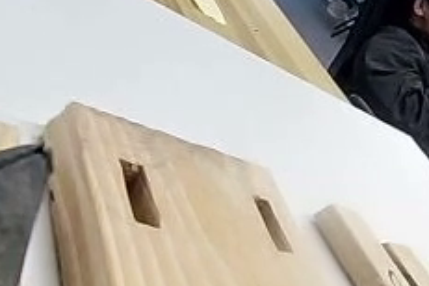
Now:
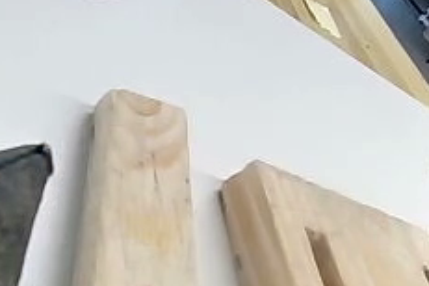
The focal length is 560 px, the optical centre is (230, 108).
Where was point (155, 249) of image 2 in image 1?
out of view
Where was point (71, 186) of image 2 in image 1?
out of view
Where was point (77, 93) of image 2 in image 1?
out of view
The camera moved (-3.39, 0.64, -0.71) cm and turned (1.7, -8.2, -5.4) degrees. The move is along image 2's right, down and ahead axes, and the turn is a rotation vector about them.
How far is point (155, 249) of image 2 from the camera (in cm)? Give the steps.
Match in image 1: out of view, so can't triangulate
Estimated depth ≈ 17.6 cm
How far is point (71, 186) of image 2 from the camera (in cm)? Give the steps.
Match in image 1: out of view, so can't triangulate
Estimated depth ≈ 19.7 cm
